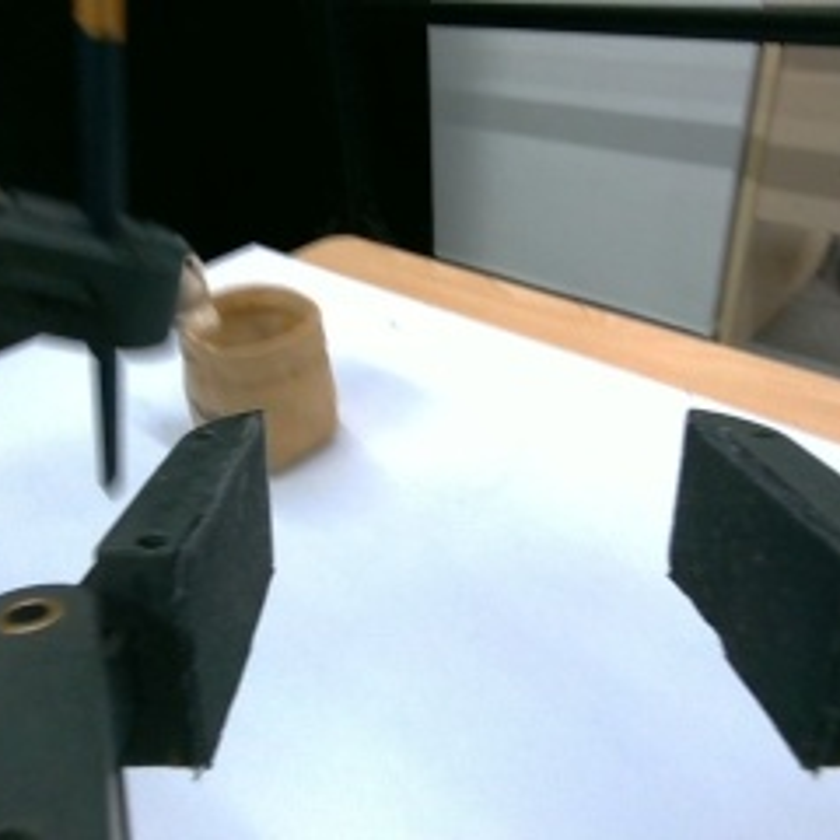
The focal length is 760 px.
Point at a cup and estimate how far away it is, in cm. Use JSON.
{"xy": [257, 369], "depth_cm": 36.2}
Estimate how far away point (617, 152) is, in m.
1.484
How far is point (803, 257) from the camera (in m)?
1.724
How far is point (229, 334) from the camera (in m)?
0.411
